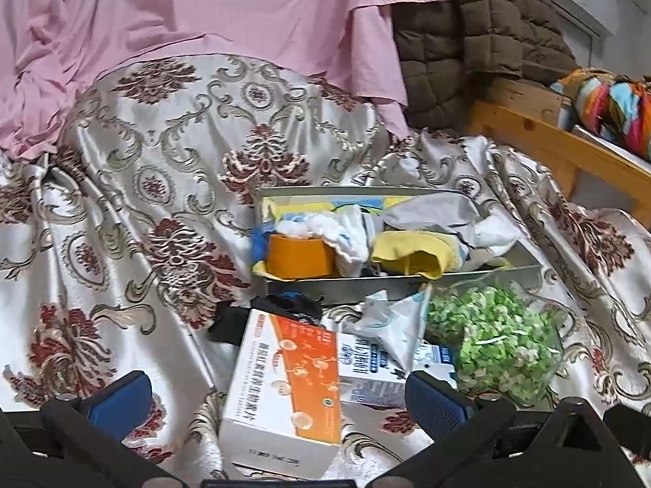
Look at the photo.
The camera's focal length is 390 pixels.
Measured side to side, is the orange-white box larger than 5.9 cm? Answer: yep
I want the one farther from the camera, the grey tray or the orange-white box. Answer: the grey tray
